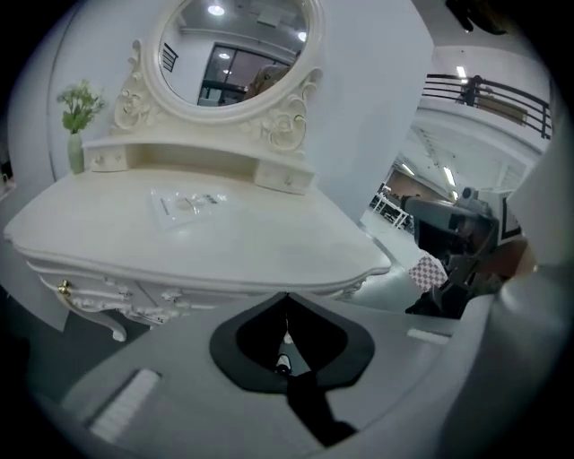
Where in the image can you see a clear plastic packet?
(184, 205)

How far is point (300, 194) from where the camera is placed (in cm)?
43.8

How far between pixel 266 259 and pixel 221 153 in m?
0.32

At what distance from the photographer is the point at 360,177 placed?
0.63 metres

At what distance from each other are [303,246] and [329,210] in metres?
0.23

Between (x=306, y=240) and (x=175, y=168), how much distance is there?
0.42 metres

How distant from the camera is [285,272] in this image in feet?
0.59

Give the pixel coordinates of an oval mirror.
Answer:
[236, 50]

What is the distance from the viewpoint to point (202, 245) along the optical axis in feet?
0.55

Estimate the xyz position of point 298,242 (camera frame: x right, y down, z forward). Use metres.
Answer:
(0.022, 0.027, 0.240)

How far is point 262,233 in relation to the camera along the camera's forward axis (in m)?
0.23

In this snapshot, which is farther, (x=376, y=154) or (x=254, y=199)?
(x=376, y=154)

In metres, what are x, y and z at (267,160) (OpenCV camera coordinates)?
(-0.048, -0.178, 0.334)

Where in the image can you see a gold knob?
(64, 288)

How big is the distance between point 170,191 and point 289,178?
0.979 ft

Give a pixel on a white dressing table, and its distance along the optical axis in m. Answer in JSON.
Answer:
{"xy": [268, 247], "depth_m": 0.207}

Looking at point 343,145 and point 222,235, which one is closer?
point 222,235

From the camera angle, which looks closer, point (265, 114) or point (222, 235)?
point (222, 235)

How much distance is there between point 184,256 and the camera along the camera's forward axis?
143mm

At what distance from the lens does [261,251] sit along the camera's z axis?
0.20 m

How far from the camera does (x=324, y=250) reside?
24.5 centimetres
